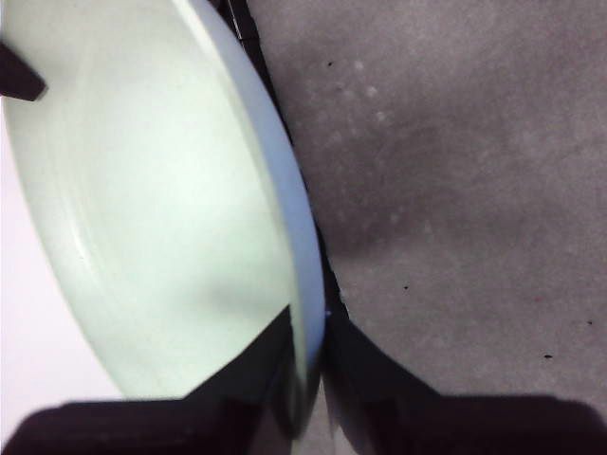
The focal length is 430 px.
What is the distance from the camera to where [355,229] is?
0.421 metres

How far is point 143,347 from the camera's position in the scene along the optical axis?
219mm

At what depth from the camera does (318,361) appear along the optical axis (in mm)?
109

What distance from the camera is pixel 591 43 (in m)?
0.256

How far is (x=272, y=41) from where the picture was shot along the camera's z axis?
44.0 cm

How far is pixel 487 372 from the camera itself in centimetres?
35.7

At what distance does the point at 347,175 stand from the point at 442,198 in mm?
99

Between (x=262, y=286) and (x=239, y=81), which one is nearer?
(x=239, y=81)

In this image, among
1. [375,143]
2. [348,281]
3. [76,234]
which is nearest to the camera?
[76,234]

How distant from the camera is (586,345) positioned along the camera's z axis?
11.72 inches

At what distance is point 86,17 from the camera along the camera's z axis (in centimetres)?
15.4

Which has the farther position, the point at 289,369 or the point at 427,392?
the point at 289,369

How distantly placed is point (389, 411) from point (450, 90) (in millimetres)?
300

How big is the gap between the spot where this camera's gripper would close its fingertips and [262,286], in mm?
32

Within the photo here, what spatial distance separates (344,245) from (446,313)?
11.9cm

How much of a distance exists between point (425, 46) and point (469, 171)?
0.327 feet

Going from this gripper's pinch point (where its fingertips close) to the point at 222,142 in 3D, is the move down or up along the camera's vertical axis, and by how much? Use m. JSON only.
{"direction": "up", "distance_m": 0.055}

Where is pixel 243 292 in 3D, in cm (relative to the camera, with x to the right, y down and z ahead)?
(-2.7, 2.5, 16.9)

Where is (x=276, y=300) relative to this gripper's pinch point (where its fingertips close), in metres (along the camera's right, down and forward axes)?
(-0.012, -0.001, 0.021)

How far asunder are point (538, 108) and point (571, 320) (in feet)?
0.484

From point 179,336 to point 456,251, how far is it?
23.3cm

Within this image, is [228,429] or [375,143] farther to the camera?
[375,143]

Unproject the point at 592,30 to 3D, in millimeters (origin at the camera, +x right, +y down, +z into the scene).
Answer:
(166, -117, 254)

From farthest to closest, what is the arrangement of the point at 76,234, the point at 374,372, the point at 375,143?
1. the point at 375,143
2. the point at 76,234
3. the point at 374,372

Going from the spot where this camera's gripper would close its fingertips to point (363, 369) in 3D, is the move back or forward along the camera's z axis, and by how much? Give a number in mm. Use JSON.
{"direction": "back", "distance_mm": 43}

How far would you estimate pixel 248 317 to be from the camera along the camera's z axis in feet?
0.559

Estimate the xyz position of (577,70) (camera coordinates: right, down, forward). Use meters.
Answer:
(0.163, -0.097, 0.264)
